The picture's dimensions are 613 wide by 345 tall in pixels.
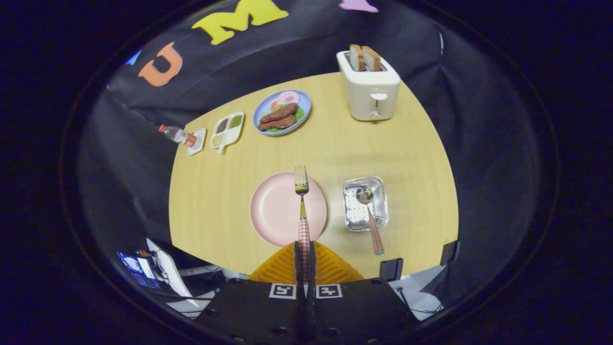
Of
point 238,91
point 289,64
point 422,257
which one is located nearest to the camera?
point 422,257

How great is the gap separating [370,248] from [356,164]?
0.241 meters

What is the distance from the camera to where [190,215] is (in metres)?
0.457

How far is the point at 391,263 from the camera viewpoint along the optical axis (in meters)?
0.263

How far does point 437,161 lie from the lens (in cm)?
32.1

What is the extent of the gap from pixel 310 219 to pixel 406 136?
370 mm

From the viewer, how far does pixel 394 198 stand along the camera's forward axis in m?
0.327

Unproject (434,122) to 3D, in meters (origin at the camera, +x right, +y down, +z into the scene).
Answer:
(0.771, -0.375, 0.667)

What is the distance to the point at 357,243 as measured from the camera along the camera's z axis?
31.7 cm

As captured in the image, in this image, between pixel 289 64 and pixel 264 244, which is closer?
pixel 264 244

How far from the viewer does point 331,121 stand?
43.0 cm

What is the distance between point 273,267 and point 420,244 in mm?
368

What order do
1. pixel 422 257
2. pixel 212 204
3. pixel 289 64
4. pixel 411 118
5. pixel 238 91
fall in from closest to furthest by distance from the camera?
pixel 422 257
pixel 411 118
pixel 212 204
pixel 289 64
pixel 238 91

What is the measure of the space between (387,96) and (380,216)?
313 mm

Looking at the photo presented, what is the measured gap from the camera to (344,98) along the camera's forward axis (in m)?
0.444

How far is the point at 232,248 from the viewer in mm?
380

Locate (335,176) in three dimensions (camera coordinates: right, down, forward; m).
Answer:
(0.061, 0.002, 0.382)

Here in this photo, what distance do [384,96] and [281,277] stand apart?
15.26 inches

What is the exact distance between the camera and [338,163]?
39.0cm

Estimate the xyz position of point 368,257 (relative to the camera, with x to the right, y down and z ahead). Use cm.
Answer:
(13.5, 22.2, 29.5)

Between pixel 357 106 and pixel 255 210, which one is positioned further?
pixel 255 210

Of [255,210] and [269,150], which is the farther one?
[269,150]

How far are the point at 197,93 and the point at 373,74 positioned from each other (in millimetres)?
834
